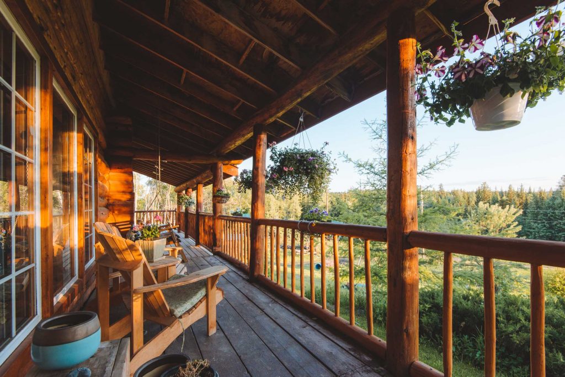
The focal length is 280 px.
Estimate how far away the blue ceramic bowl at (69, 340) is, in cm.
85.3
